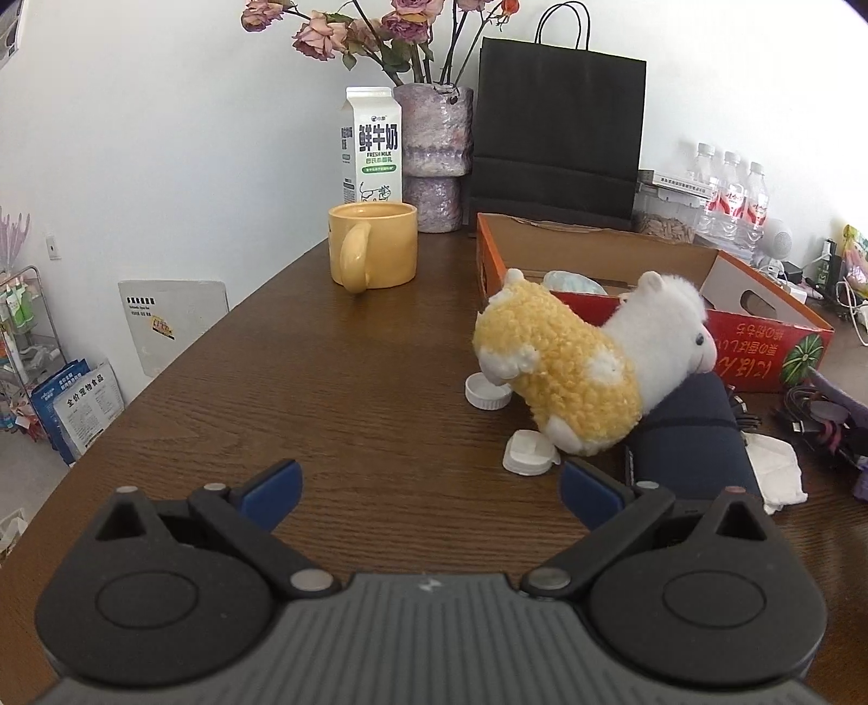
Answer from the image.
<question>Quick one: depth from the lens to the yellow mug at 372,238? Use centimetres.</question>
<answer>Its depth is about 38.0 centimetres.</answer>
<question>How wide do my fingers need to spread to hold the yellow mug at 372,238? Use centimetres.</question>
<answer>I'd say 9.3 centimetres.</answer>
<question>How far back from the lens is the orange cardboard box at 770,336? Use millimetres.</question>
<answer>It's roughly 237 millimetres from the lens.</answer>
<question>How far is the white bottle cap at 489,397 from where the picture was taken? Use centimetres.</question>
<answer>24.7 centimetres, roughly.</answer>
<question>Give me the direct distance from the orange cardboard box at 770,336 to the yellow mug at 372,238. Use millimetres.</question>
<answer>Close to 369 millimetres.</answer>
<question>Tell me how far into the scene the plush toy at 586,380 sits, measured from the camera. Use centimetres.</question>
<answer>Around 18.2 centimetres.</answer>
